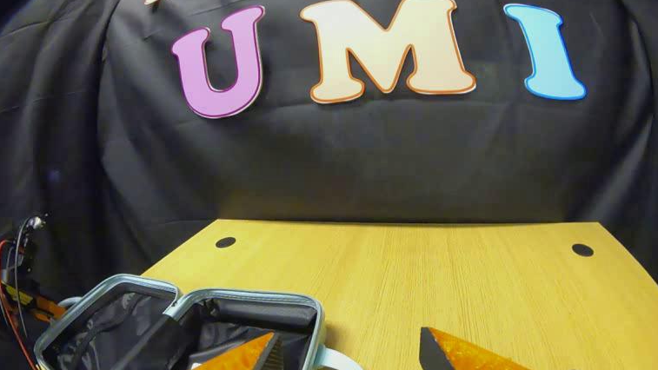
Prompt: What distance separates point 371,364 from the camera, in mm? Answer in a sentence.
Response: Measured from the camera, point 371,364 is 282 mm away.

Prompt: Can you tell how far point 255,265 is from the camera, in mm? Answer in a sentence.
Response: The camera is separated from point 255,265 by 538 mm.

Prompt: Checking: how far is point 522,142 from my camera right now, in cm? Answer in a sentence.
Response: The distance between the lens and point 522,142 is 54.6 cm.

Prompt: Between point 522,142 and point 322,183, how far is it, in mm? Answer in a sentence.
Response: The real-world distance between point 322,183 and point 522,142 is approximately 504 mm.

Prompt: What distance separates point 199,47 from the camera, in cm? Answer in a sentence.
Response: From the viewpoint of this photo, point 199,47 is 61.2 cm away.

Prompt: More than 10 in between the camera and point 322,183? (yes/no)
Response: yes

